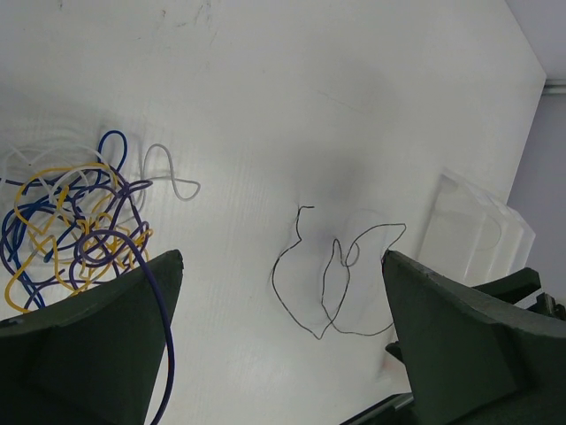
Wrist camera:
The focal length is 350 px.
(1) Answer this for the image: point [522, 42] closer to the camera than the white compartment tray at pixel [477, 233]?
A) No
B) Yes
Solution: A)
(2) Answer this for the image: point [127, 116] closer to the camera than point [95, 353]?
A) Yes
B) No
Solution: B)
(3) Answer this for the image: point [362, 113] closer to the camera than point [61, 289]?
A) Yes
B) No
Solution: B)
